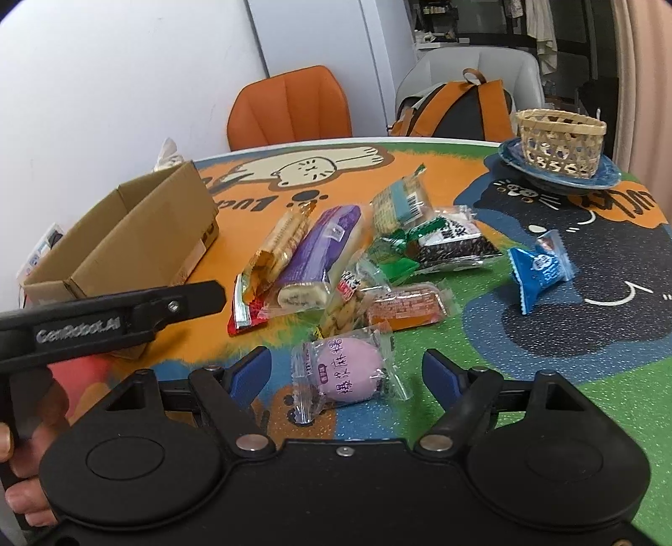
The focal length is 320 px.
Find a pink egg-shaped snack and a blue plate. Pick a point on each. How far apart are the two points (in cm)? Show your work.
Pink egg-shaped snack: pixel (348, 363), depth ≈ 16.4 cm
Blue plate: pixel (596, 181), depth ≈ 24.1 cm
Offset in the image plane ≈ 30.2 cm
Depth offset = 24.1 - 16.4 = 7.7 cm
Total distance = sqrt(offset in the image plane^2 + depth offset^2) = sqrt(30.2^2 + 7.7^2) = 31.2 cm
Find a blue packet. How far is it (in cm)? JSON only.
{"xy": [540, 268], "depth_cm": 17.6}
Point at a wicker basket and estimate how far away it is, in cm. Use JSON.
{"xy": [558, 141], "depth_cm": 24.6}
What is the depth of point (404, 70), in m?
1.054
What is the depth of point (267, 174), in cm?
49.5
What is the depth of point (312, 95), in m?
1.006
